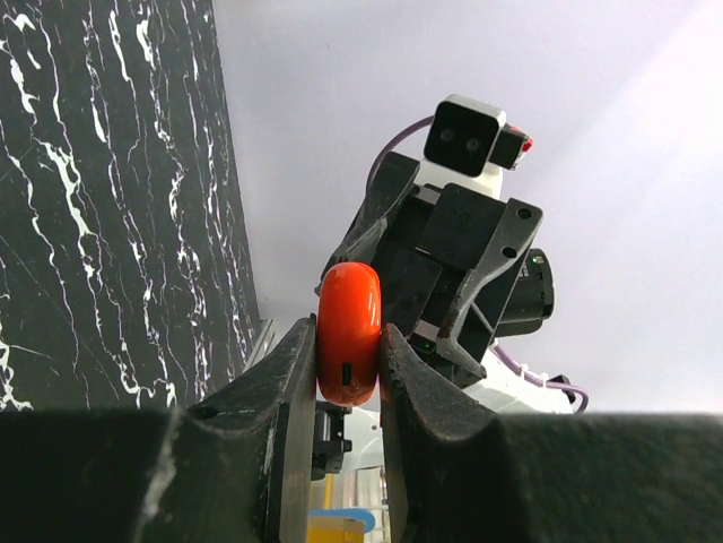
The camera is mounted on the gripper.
Operator: Depth estimate for pixel column 618, row 302, please. Measure in mm. Just the number.
Robot: 769
Operator: I'm checking: pixel column 276, row 396 further than 30 mm from the camera?
Robot: yes
Operator: I'd like the distance from the camera to pixel column 292, row 231. Measure in mm. Just the number.
Robot: 742
Operator: Is pixel column 575, row 194 nearer than 1000 mm to the camera or not?
Robot: yes
Operator: Distance of pixel column 289, row 79 from the lens? Measure in mm. Just the number.
Robot: 668
Operator: Under 500 mm from the camera, pixel column 102, row 83?
Robot: yes
Operator: How far does pixel column 703, row 54 lie from the point of view of this shot? Measure in mm. Just the number.
Robot: 639
